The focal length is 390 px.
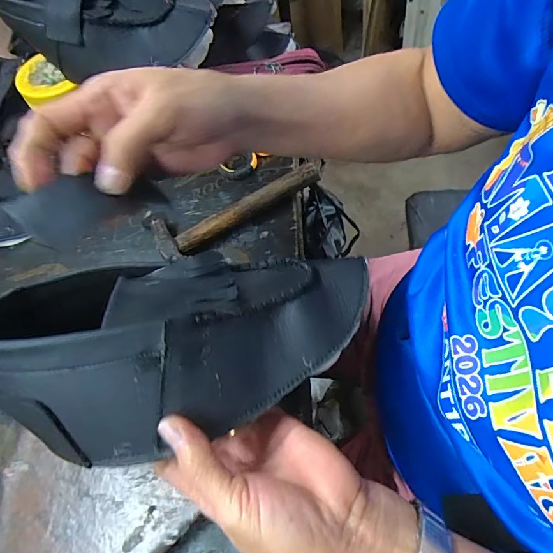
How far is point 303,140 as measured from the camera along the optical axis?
30.1cm

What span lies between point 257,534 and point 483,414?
0.137 meters

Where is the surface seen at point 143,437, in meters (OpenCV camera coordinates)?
(-0.074, 0.090, 0.224)

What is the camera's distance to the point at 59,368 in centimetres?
21.5

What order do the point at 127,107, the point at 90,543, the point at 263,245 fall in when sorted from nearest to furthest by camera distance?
the point at 127,107
the point at 90,543
the point at 263,245

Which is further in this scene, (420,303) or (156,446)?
(420,303)

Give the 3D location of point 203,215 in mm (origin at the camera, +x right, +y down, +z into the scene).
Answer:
(-82, -69, 440)

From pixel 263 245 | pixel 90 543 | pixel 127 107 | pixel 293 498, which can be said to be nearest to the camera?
pixel 293 498

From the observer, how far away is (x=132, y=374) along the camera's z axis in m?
0.219

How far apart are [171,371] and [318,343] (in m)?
0.094

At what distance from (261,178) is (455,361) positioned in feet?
0.950

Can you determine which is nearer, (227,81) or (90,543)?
(227,81)

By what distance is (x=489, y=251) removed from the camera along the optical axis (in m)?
0.231

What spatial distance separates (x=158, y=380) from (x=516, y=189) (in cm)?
22.4

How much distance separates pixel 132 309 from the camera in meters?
0.251

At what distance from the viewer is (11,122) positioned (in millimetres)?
528

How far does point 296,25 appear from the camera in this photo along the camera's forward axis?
160.7cm

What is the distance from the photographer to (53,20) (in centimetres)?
39.6

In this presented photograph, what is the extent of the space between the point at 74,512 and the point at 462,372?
0.948 ft

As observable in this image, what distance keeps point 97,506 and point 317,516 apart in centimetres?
18.5

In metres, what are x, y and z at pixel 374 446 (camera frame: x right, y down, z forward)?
(0.107, 0.184, 0.432)

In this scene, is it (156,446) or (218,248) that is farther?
(218,248)

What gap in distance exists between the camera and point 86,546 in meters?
0.283
